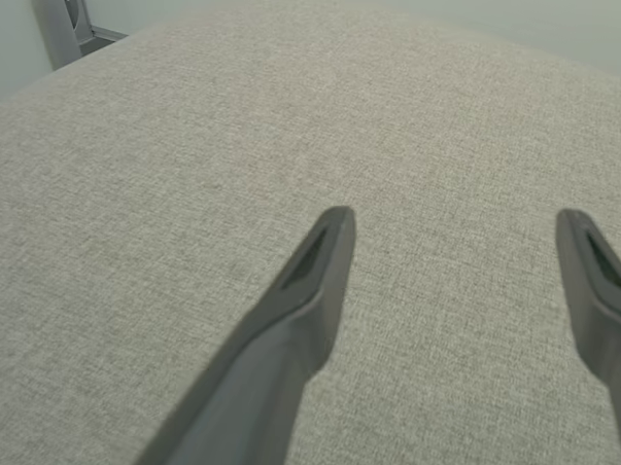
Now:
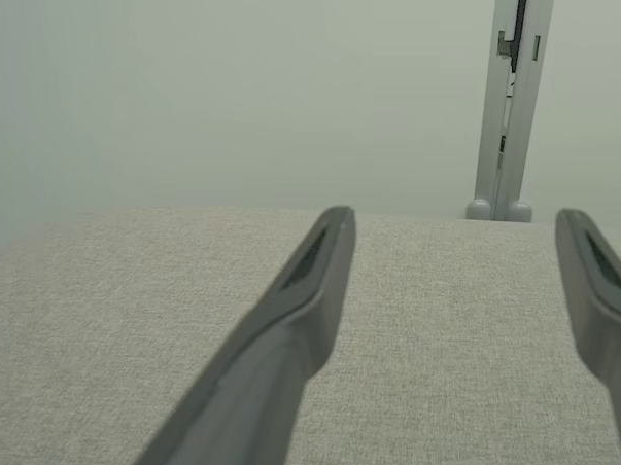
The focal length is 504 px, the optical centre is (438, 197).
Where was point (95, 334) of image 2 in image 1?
[311, 83]
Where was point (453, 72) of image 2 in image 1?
out of view
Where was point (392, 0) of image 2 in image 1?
out of view
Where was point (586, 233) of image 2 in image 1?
on the gripper
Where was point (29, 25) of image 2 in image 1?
out of view
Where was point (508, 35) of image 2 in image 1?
out of view
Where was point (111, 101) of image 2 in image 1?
out of view
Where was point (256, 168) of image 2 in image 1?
out of view
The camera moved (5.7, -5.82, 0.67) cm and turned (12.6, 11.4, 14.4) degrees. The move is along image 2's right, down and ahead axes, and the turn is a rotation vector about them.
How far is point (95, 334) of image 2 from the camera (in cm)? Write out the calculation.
Same point in image 1: (311, 83)
Lens distortion: too large to triangulate
Depth ≈ 30.1 cm
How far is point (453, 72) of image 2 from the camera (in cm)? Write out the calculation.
Same point in image 1: out of view, so can't triangulate
Depth ≈ 73.3 cm
